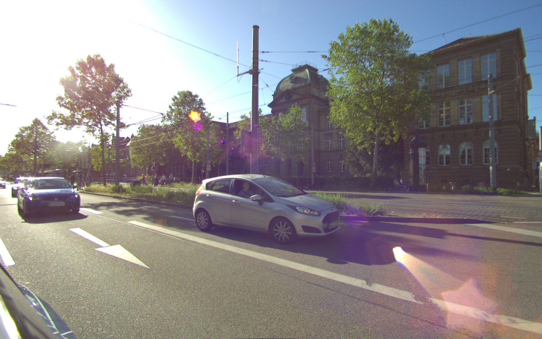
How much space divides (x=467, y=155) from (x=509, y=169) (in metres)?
4.09

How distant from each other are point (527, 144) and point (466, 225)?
47.5m

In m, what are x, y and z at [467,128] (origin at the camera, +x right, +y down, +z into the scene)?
(22.87, -4.38, 32.17)

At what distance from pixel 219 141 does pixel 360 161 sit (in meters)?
22.6

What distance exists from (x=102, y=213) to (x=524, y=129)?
4350 cm

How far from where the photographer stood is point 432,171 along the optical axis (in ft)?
113

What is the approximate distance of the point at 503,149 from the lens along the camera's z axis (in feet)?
98.1

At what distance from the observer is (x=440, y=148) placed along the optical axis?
113ft

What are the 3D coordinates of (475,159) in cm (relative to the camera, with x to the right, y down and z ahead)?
(2344, -101, 3166)

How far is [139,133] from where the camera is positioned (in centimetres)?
7297

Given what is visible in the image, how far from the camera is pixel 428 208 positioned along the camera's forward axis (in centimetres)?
1123

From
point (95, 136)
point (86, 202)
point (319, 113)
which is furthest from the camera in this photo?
point (319, 113)

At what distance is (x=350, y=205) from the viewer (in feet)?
30.9

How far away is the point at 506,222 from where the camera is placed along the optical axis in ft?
24.8

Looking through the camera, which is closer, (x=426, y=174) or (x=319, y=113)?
(x=426, y=174)

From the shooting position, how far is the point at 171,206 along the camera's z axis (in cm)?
1312

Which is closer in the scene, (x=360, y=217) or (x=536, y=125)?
(x=360, y=217)

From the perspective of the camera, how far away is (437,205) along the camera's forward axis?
40.3ft

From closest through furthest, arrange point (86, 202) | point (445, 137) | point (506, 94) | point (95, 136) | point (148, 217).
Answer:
point (148, 217)
point (86, 202)
point (95, 136)
point (506, 94)
point (445, 137)

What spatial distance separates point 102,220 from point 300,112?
29210mm

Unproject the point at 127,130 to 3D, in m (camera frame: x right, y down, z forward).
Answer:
(-13.11, -3.46, 26.48)

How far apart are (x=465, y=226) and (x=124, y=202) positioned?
639 inches

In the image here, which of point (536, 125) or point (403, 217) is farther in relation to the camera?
point (536, 125)
